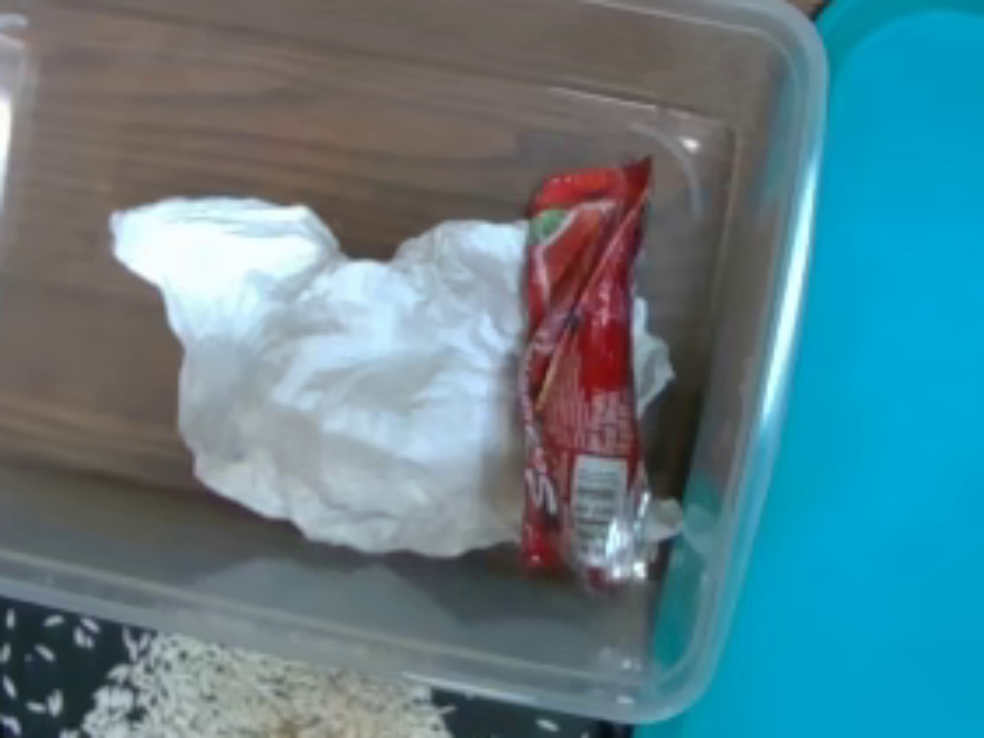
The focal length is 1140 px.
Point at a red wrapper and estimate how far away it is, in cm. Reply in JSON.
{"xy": [586, 494], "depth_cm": 33.8}
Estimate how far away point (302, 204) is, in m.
0.385
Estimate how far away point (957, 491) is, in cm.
37.1
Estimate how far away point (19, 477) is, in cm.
39.0
